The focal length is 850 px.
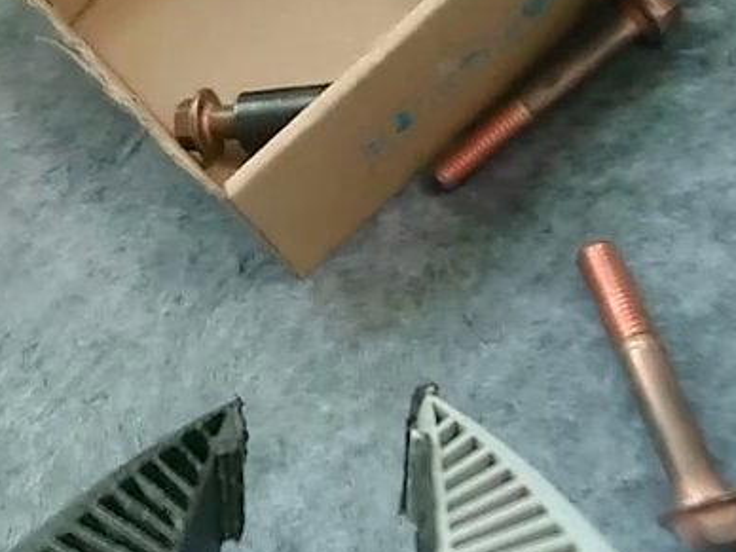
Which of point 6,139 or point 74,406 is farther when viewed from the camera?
point 6,139

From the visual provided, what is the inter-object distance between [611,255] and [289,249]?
0.261 feet

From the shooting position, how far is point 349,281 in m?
0.234

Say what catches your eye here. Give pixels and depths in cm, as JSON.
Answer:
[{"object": "copper bolt", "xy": [659, 393], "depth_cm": 19.3}]

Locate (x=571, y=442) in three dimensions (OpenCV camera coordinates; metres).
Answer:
(0.047, 0.038, 0.202)

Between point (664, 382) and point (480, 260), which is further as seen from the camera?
point (480, 260)

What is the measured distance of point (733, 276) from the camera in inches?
8.13

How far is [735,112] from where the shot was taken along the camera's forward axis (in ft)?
0.728

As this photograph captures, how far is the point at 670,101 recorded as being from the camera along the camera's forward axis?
0.228m

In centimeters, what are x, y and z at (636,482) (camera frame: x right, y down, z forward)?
(5.9, 4.6, 19.5)

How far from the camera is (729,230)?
8.29 inches

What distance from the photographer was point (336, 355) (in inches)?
8.93

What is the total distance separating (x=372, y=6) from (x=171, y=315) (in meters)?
0.113

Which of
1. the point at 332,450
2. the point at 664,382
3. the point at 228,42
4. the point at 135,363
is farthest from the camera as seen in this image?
the point at 228,42

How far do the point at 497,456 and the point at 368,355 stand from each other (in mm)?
113

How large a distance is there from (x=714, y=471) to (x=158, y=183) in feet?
0.577

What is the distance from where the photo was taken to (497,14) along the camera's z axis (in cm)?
21.5

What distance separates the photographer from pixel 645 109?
0.751 ft
